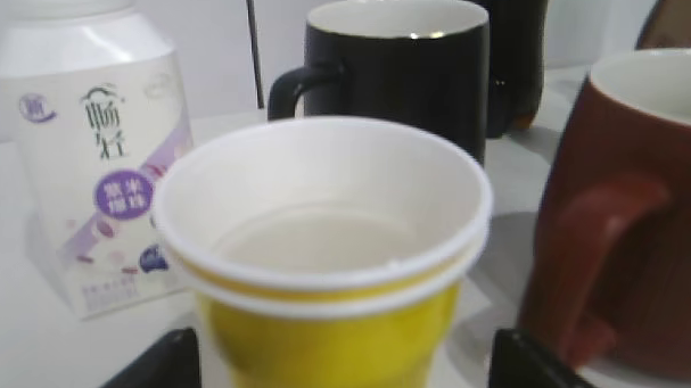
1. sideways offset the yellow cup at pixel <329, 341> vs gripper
Left 0.002 m
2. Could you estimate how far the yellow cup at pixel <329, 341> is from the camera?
0.100 m
